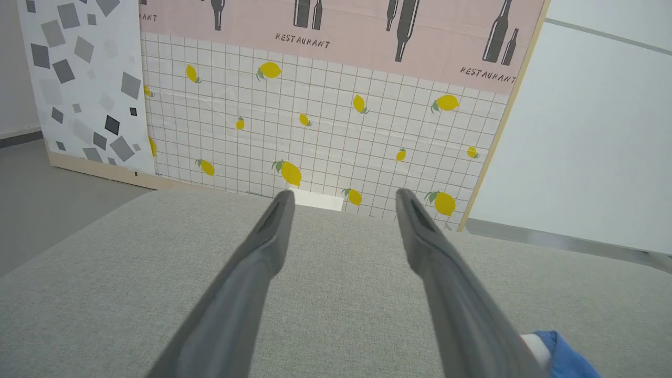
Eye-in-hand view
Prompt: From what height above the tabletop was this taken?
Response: The camera is at 0.224 meters.

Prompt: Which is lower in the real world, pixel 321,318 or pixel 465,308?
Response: It's pixel 321,318.

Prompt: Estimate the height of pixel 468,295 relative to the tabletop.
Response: It's 0.181 meters up.

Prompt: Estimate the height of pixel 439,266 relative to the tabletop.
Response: Its height is 0.181 meters.

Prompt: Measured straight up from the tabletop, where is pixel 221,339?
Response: It's 0.166 meters up.

